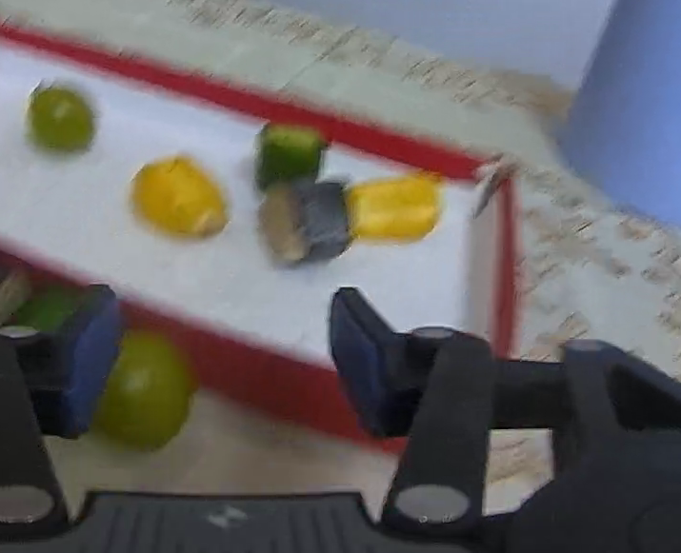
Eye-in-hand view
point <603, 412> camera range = 0.08 metres
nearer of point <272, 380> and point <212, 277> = point <272, 380>
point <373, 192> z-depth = 0.33 metres
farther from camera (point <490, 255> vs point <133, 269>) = point <490, 255>
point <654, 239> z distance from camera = 0.43 metres
